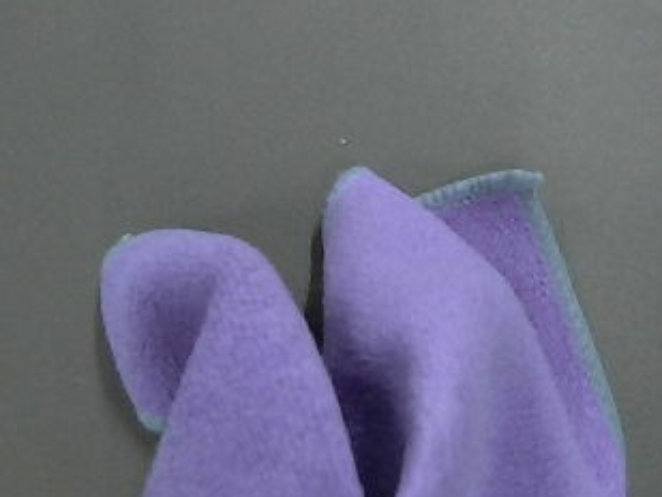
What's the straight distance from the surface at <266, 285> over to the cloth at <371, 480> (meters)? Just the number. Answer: 0.05
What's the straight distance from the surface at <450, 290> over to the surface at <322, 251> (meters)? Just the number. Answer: 0.05
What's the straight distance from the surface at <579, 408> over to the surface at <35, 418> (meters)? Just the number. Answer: 0.14
